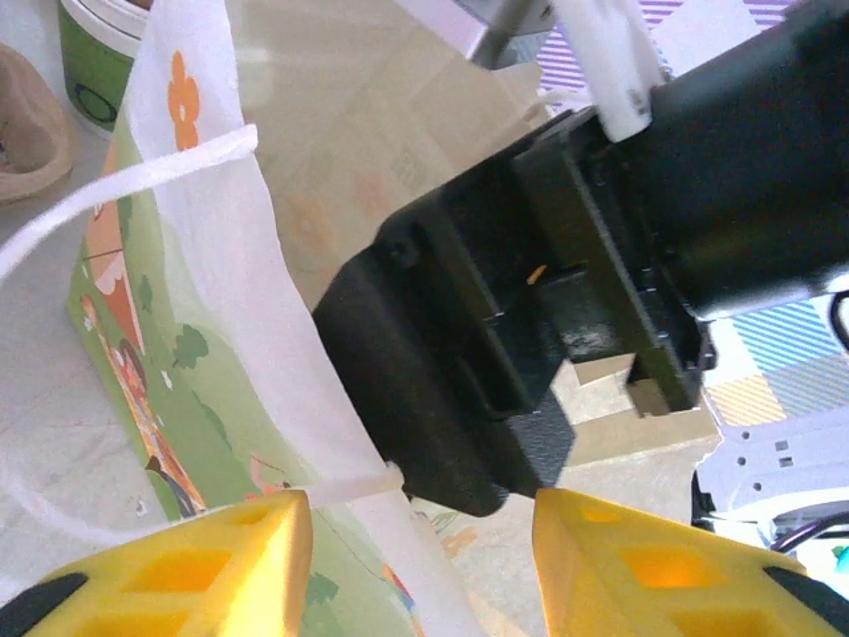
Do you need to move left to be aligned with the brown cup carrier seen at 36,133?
yes
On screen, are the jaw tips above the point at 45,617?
Yes.
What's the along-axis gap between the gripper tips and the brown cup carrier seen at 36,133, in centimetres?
24.0 centimetres or so.
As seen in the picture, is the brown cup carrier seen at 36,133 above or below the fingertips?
In the picture, the brown cup carrier seen at 36,133 is above the fingertips.
